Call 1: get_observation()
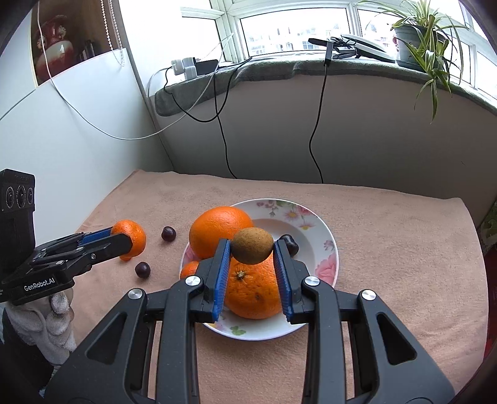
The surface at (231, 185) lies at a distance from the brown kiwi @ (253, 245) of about 25.2 cm.
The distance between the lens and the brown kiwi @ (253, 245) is 11.2 cm.
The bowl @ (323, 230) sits 20.5 cm from the camera.
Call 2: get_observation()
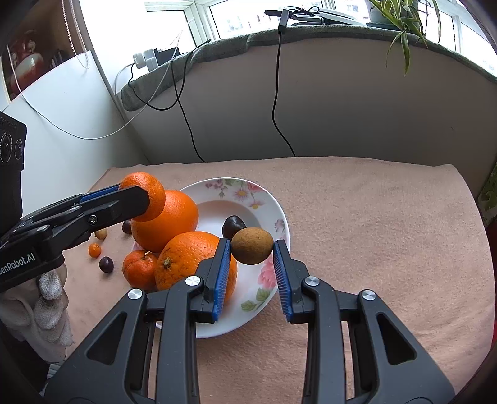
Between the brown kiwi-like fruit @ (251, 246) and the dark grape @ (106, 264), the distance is 23.8 cm.
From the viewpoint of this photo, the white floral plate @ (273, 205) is 18.4 cm away.
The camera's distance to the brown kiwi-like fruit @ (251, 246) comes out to 11.3 cm.
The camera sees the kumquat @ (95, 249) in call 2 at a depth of 23.6 cm.
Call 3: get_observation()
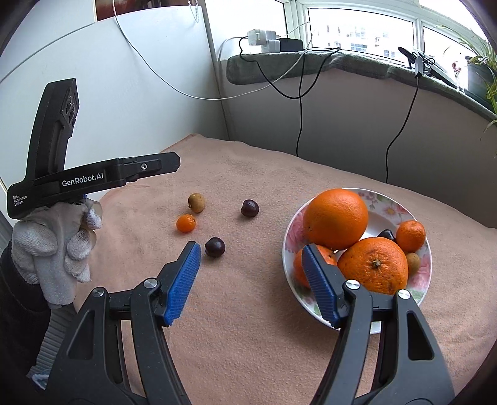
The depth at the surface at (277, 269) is 20.1 cm.
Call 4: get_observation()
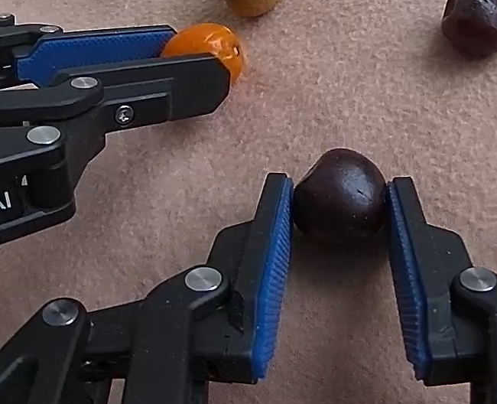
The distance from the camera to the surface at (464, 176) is 12.6 cm.
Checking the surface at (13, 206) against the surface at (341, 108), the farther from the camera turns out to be the surface at (341, 108).
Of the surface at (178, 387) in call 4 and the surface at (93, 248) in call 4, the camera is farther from the surface at (93, 248) in call 4.
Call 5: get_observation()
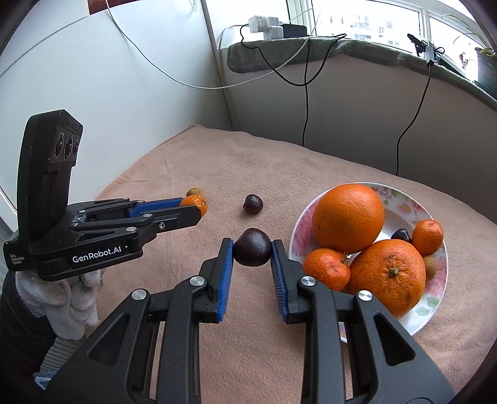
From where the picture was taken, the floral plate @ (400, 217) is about 17.1 cm away.
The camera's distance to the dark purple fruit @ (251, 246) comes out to 11.1 cm.
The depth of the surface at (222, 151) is 35.6 cm.
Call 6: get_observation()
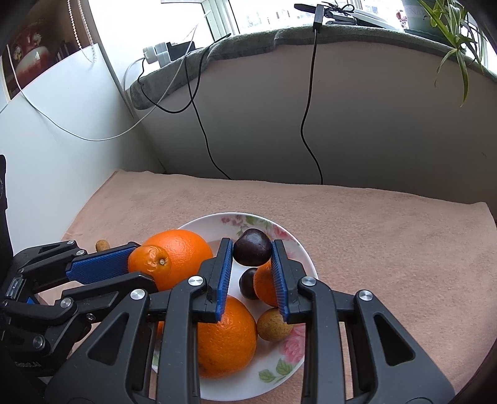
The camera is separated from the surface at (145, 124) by 48.2 cm.
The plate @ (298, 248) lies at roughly 14.9 cm from the camera.
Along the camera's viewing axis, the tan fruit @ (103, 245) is 23.9 cm out.
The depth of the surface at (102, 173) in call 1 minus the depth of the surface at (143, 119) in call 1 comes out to -10.0 cm.
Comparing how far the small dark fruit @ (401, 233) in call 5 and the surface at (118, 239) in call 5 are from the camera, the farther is the small dark fruit @ (401, 233) in call 5.
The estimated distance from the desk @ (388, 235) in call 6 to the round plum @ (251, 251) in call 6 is 15.0 cm.
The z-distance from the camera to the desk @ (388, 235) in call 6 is 15.7 cm.
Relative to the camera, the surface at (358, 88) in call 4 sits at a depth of 14.4 cm.
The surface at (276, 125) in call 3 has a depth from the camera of 49.1 cm.
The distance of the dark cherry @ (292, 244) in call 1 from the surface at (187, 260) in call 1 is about 12.7 cm.
